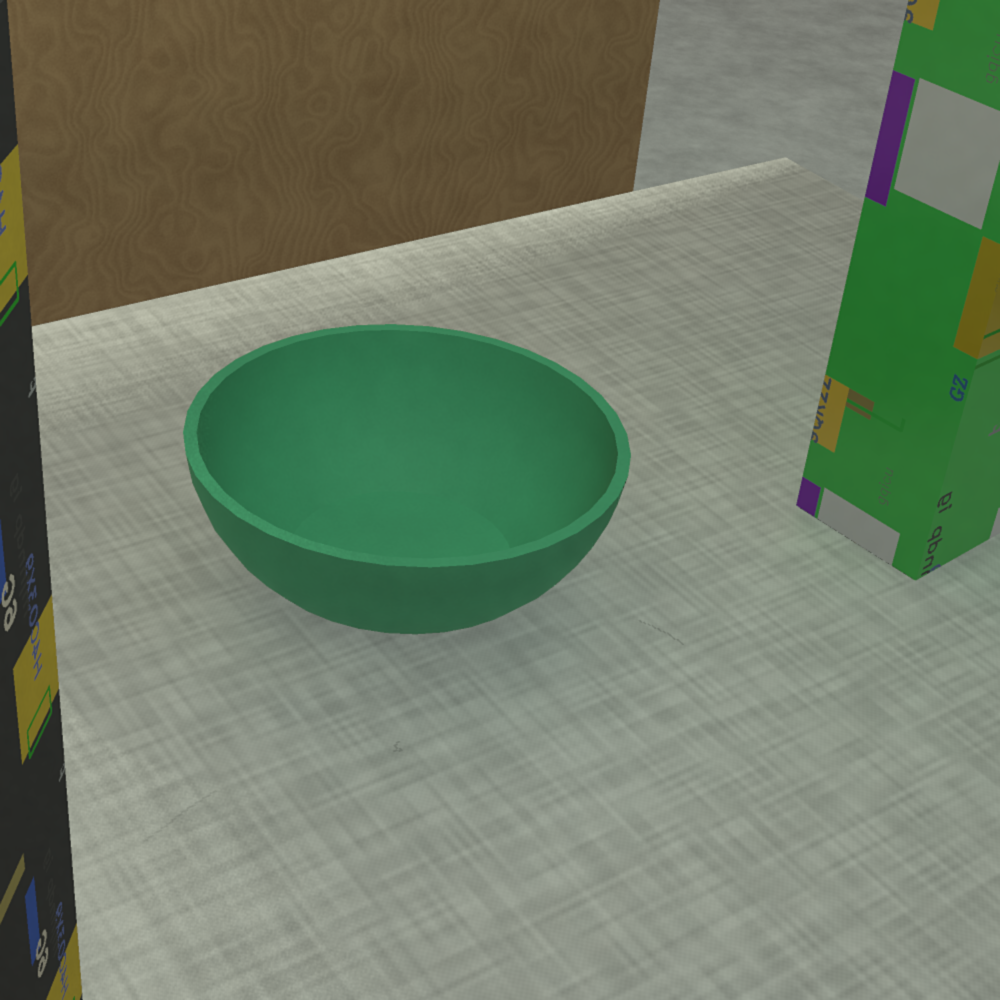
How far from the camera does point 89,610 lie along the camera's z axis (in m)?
0.395

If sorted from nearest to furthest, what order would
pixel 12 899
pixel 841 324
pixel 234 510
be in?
pixel 12 899, pixel 234 510, pixel 841 324

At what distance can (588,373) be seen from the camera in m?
0.503

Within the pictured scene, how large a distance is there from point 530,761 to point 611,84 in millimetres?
412

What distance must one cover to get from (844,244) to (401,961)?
0.348 m

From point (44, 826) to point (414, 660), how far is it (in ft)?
0.489

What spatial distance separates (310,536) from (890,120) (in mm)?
166

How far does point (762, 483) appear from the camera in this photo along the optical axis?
463mm

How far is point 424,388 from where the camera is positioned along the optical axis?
1.445 ft

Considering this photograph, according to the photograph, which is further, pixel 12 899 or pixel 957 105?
pixel 957 105

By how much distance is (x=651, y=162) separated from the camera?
2.722 m

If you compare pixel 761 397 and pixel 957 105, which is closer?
pixel 957 105

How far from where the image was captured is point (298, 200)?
0.648 metres

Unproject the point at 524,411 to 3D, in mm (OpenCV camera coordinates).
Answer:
(6, -22, 433)

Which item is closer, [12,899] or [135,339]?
[12,899]

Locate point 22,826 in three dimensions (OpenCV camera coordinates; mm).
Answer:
(-65, 45, 238)

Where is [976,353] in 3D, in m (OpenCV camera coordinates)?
(0.108, -0.033, 0.395)

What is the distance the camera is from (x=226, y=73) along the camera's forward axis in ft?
1.976

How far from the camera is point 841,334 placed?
1.389ft

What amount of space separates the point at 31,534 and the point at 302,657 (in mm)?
167

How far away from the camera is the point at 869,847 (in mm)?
354

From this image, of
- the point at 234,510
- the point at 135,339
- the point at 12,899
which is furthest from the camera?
the point at 135,339

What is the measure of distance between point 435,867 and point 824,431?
6.42 inches
